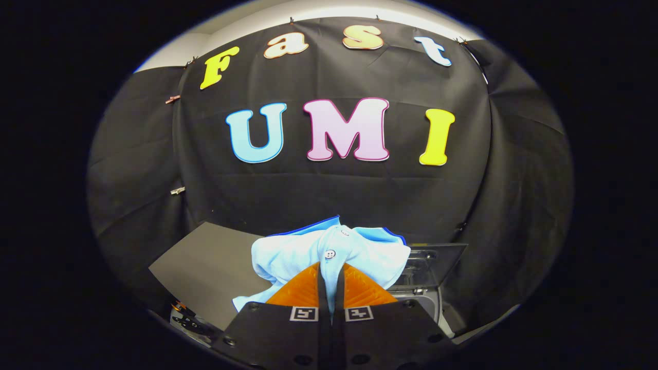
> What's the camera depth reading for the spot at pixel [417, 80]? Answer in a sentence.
The camera sees the spot at pixel [417, 80] at a depth of 52.7 centimeters.
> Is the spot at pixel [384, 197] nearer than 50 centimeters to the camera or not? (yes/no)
No
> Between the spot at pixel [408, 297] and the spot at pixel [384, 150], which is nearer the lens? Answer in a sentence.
Of the spot at pixel [384, 150] and the spot at pixel [408, 297], the shallower in depth is the spot at pixel [408, 297].
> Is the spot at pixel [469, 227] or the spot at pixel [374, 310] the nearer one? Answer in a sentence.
The spot at pixel [469, 227] and the spot at pixel [374, 310] differ in depth, and the closer of them is the spot at pixel [374, 310].
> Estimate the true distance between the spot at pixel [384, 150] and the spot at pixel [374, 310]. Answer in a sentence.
A string stretched from the spot at pixel [384, 150] to the spot at pixel [374, 310] would measure 72.0 centimeters.
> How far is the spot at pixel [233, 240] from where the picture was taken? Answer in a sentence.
The spot at pixel [233, 240] appears at a camera distance of 38.9 centimeters.
